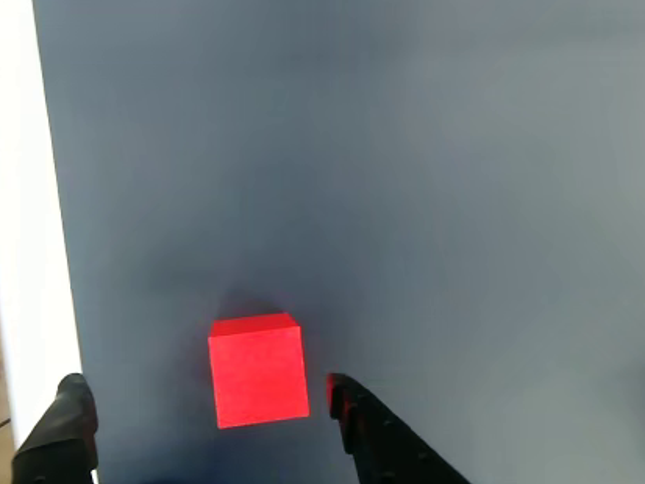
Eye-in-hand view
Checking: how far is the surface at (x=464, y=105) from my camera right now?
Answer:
23.8 cm, roughly.
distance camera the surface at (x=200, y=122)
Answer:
Its depth is about 21.3 cm.
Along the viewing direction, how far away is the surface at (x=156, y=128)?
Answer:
About 20.9 cm.
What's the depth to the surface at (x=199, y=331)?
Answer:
About 21.2 cm.
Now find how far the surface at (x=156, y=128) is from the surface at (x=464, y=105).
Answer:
~17.5 cm
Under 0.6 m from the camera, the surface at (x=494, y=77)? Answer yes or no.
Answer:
Yes.
